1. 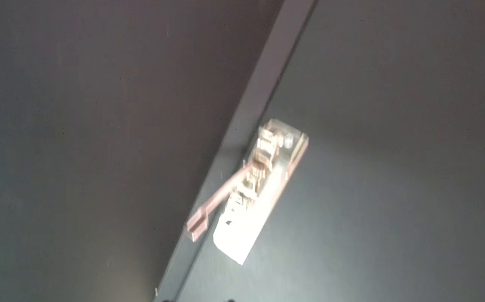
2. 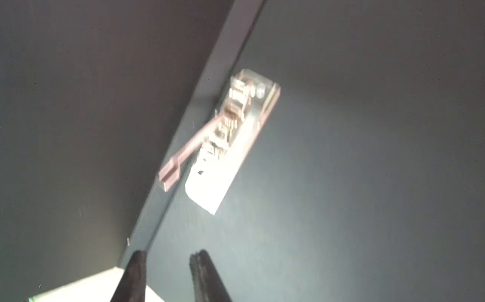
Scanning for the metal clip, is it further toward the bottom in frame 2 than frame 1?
no
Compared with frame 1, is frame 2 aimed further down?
yes
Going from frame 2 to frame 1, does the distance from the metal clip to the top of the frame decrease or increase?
increase
